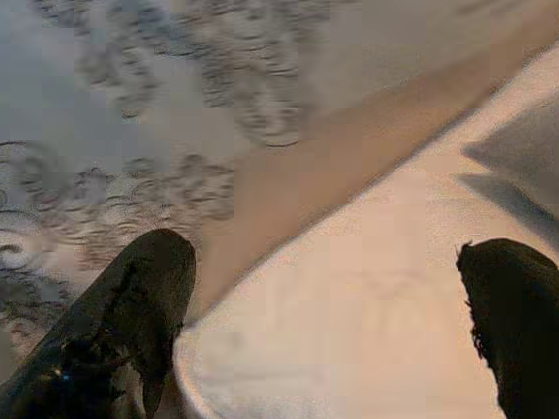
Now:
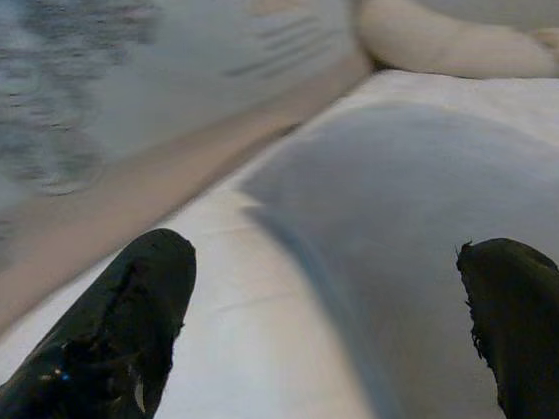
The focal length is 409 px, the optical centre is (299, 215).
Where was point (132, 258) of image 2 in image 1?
on the gripper
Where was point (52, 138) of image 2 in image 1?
[279, 85]
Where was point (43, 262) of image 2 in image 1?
[260, 214]
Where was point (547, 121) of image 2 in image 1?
out of view
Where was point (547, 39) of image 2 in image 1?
out of view
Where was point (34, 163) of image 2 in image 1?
[263, 111]
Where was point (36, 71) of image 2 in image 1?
[271, 11]
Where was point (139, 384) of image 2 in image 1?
on the gripper
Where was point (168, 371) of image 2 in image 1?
on the gripper
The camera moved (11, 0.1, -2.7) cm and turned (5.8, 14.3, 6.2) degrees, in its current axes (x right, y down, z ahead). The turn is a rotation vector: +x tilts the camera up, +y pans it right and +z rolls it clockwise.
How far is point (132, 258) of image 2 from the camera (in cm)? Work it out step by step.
In image 1: it moves with the camera, so can't triangulate
Depth by eye ≈ 8.0 cm
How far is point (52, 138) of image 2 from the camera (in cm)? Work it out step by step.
In image 1: (279, 85)
Lens distortion: small
Without the rotation = (279, 85) rotated by (-5.8, -14.3, -6.2) degrees = (163, 133)
Parallax in x = 163 − 52 = 111 px
Pixels from centre = 163 − 299 = -136 px
Depth = (focal length × move right − pixels from centre × move ahead) ÷ parallax = (409 × 11 − (-136) × (-2.7)) ÷ 111 = (4499 − 367.2) ÷ 111 = 4131.8 ÷ 111 = 37.2 cm
